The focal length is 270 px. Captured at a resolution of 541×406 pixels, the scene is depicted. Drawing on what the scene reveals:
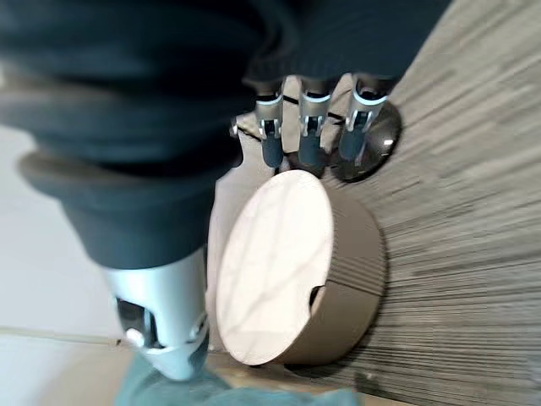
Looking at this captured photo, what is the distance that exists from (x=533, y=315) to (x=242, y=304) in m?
0.579

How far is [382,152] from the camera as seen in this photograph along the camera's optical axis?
2.748 feet

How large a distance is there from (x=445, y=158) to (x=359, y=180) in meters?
0.249

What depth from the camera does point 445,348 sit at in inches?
21.79

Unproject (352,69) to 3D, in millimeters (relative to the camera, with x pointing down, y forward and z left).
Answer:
(-37, 67, -24)

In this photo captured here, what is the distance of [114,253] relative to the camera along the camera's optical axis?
0.058 metres

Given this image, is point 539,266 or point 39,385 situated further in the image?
point 39,385

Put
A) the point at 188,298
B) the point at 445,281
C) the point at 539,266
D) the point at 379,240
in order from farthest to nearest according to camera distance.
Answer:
1. the point at 379,240
2. the point at 445,281
3. the point at 539,266
4. the point at 188,298

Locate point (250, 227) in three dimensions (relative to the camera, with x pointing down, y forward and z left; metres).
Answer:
(0.037, 0.799, 0.022)

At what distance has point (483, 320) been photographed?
20.42 inches

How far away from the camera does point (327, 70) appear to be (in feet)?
0.214

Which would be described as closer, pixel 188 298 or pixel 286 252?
pixel 188 298

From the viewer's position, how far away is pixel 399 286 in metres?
0.672

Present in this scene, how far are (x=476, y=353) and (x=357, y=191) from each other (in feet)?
1.694

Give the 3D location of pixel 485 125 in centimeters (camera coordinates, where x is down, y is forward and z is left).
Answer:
(-21.5, 63.6, -54.3)

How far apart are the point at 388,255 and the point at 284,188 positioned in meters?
0.332

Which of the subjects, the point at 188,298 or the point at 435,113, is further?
the point at 435,113

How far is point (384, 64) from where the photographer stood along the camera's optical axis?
68 millimetres

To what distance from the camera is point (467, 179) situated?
24.83 inches

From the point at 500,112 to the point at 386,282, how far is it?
482 mm

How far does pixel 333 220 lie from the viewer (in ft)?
2.031

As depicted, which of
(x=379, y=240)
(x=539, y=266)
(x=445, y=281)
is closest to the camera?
(x=539, y=266)

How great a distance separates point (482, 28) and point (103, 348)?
1363mm
